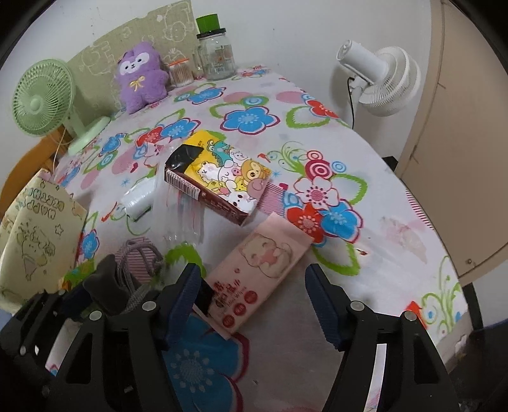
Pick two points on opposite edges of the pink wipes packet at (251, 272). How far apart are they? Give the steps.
True size: about 3.9 cm
Opposite edges: (230, 252), (272, 292)
Size in the image = sqrt((272 - 230)^2 + (292 - 252)^2) = 58 px
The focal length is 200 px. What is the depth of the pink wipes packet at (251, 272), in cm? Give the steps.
Depth = focal length * true size / size in the image = 200 * 3.9 / 58 = 13.4 cm
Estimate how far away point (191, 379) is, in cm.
9.3
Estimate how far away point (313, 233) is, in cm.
14.2
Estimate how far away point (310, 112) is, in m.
0.242
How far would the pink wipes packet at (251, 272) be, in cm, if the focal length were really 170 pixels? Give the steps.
Depth = focal length * true size / size in the image = 170 * 3.9 / 58 = 11.4 cm
